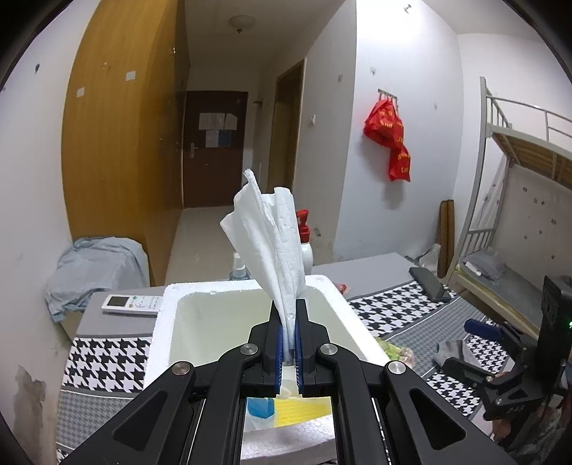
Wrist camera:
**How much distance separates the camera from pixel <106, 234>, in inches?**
40.6

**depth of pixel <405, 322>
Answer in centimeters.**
40.4

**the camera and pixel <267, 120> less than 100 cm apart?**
no

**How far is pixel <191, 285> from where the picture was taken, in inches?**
8.3

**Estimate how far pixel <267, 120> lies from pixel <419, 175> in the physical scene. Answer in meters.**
2.082

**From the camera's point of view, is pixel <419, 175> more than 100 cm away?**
yes

